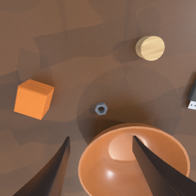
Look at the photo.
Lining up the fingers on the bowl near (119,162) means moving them 38 mm right and 83 mm down.
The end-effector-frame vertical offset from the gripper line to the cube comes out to 38 mm up.
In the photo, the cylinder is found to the right of the gripper.
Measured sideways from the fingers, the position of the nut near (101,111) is 5 mm right.
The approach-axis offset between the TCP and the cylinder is 35 mm.
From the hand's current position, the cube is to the left.
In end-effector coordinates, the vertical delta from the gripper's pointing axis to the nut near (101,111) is 11 mm up.
